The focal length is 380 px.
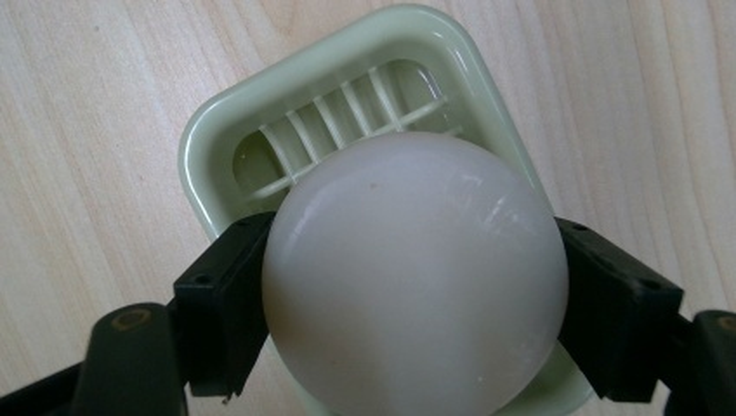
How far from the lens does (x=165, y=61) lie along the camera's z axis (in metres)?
0.126

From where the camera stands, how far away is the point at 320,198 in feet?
0.237

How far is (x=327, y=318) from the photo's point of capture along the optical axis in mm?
75

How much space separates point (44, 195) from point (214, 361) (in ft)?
0.363

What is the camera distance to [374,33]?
3.75 inches

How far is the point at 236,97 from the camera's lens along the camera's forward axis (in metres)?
0.099

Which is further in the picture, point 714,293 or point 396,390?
point 714,293

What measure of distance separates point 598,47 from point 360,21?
8.5 cm

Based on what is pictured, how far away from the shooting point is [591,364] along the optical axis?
0.075 m

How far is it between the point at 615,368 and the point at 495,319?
0.022 metres

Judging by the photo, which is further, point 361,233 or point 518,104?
point 518,104

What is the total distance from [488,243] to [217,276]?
50mm

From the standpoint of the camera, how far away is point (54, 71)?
0.126 meters

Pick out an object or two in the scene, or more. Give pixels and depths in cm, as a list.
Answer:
- pale green slotted tray (228,130): 10.1 cm
- white ball (414,276): 7.1 cm

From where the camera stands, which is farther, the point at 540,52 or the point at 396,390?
the point at 540,52

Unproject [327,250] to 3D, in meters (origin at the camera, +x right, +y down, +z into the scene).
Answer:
(-0.008, 0.008, 0.072)

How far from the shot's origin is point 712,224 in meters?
0.134

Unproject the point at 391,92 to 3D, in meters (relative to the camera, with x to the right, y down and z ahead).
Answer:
(0.007, -0.035, 0.115)
